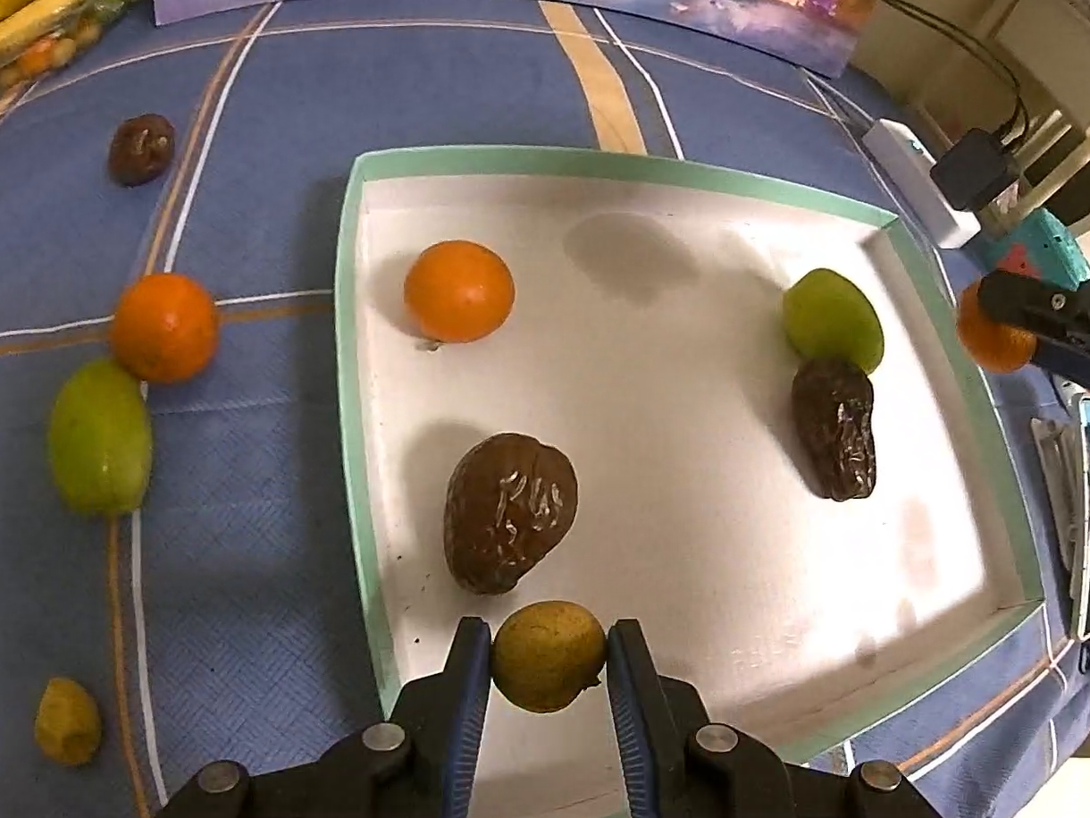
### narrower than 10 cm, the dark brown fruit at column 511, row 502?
yep

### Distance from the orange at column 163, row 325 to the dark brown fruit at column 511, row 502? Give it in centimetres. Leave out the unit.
11.6

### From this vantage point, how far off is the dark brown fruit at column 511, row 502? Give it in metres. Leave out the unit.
0.136

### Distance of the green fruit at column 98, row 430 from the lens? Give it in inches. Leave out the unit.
4.5

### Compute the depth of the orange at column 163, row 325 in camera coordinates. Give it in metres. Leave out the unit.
0.128

